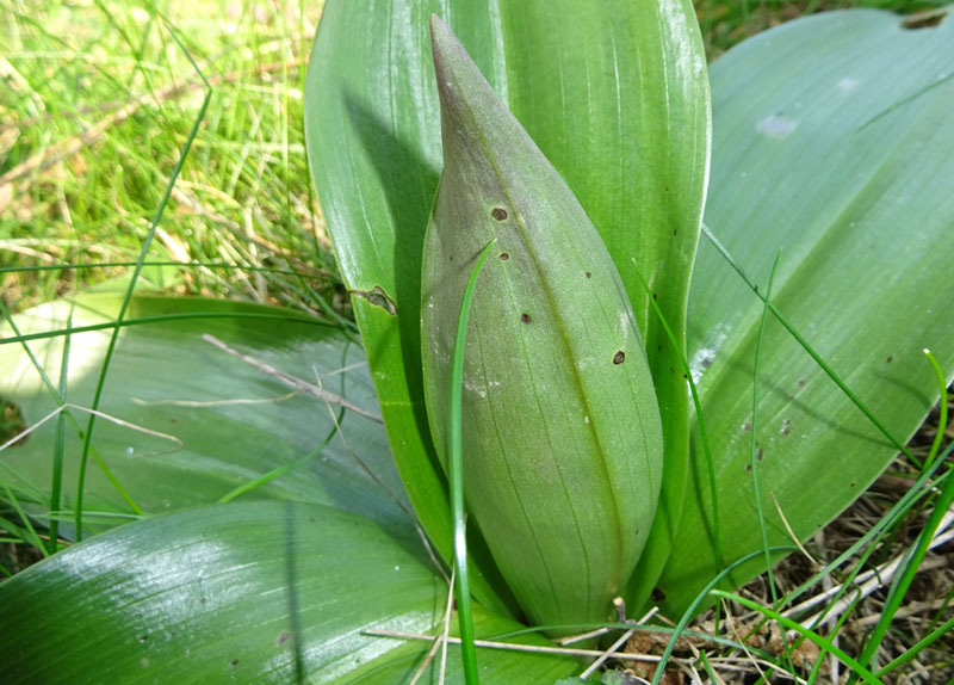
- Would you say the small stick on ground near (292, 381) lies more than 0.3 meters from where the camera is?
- No
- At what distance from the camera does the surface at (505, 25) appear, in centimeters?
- 19.0 centimeters
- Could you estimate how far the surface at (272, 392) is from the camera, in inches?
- 9.4 inches
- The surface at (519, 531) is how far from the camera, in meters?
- 0.177 meters
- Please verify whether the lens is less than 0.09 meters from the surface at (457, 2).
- No
